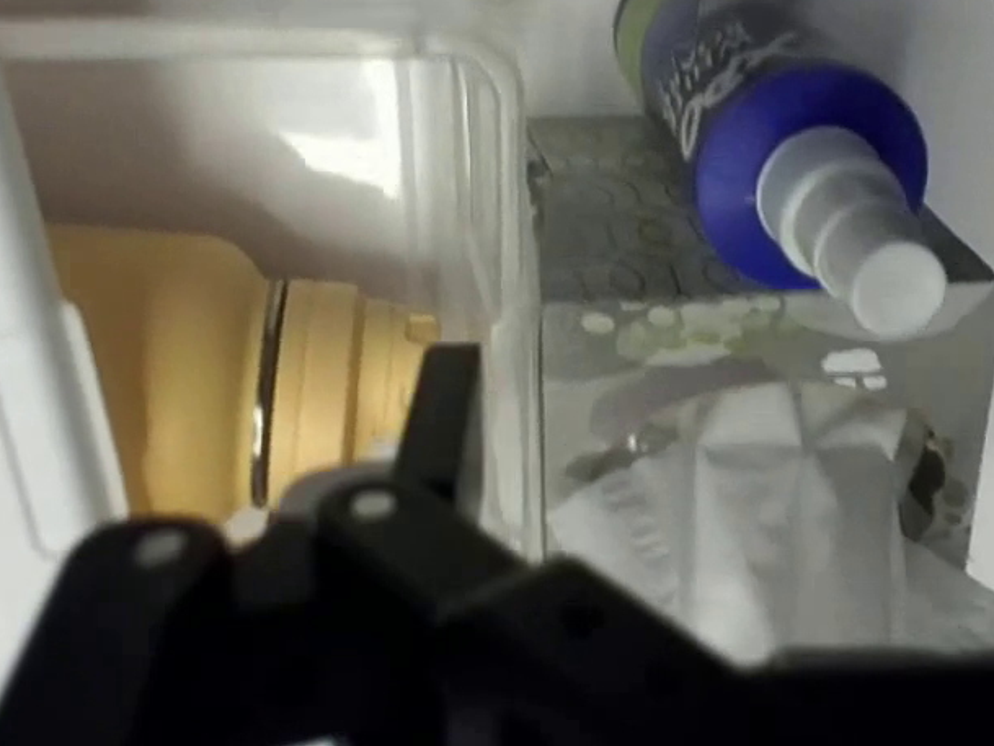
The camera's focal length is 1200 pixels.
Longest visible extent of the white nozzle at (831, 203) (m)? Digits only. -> 0.046
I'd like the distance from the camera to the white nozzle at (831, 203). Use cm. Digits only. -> 22.7
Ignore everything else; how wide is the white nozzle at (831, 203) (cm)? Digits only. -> 2.3
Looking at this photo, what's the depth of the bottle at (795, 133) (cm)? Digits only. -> 24.5
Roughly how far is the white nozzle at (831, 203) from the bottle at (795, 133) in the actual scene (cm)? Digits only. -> 2.4
